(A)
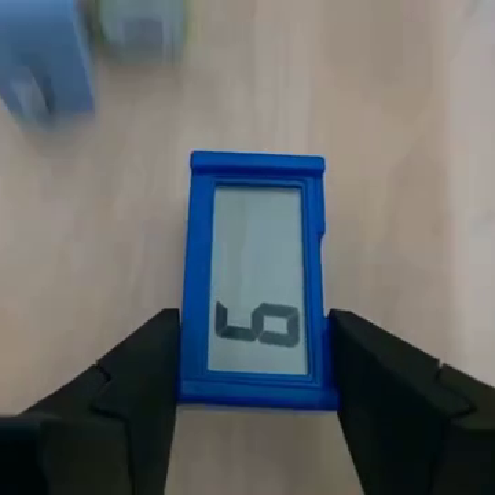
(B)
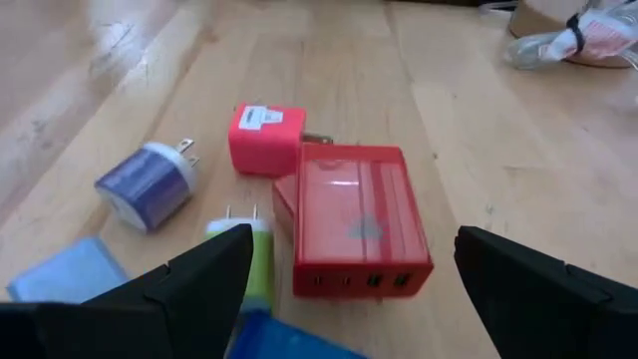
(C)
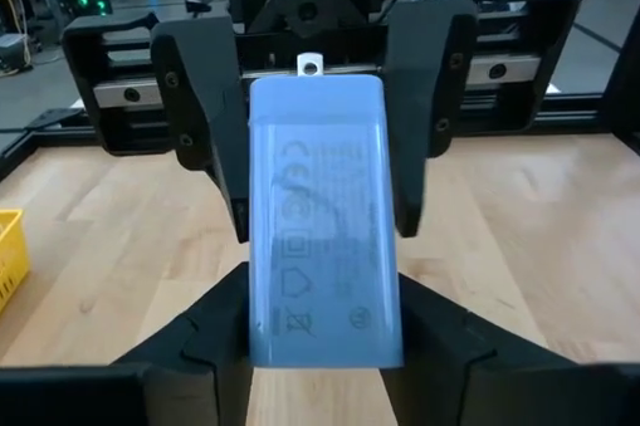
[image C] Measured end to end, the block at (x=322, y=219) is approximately 2.1 inches.
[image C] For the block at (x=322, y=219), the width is 1.0 inches.
